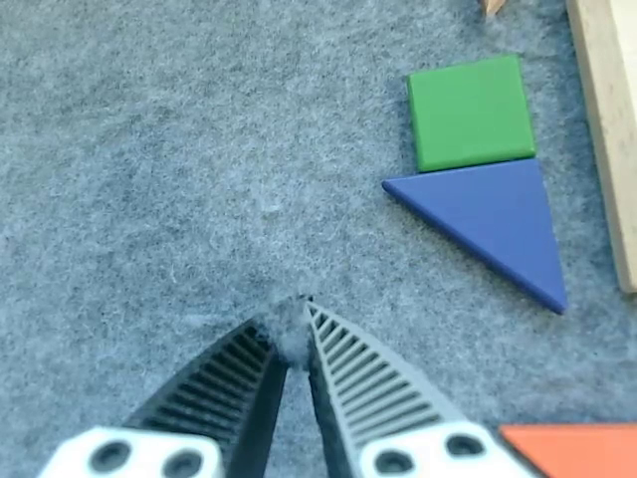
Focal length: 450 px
**Depth of the spot at (261, 20) from the viewer? Report lengths in metres. Round it.**
0.18

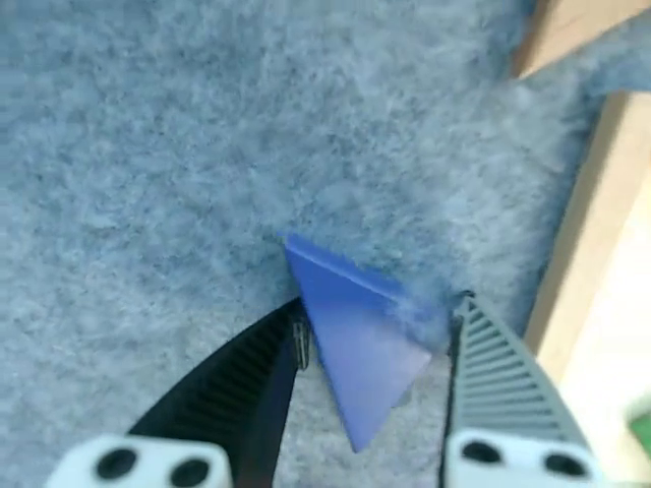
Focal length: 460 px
**Depth of the spot at (213, 185) from the viewer? Report lengths in metres. Round it.**
0.11

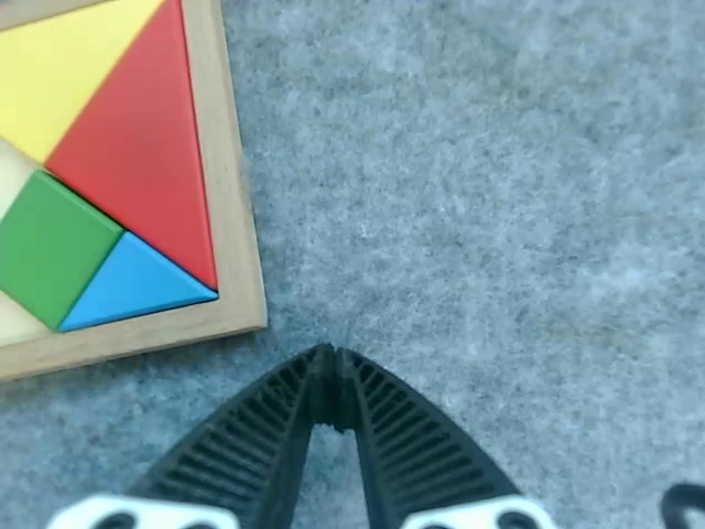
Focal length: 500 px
**Depth of the spot at (143, 53) from the viewer? Report lengths in metres. Round it.**
0.15

